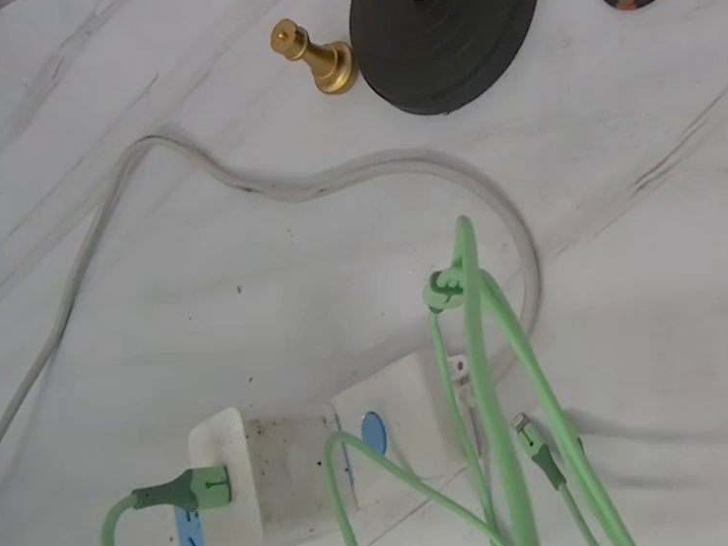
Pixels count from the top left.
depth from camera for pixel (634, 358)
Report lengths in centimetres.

25.9 cm

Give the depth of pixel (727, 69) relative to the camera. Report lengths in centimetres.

24.7 cm

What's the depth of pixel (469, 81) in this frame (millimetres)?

320 mm

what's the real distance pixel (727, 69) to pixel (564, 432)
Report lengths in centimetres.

16.1 cm

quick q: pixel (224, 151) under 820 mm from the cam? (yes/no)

Yes

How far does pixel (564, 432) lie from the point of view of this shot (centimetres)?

26.9 cm

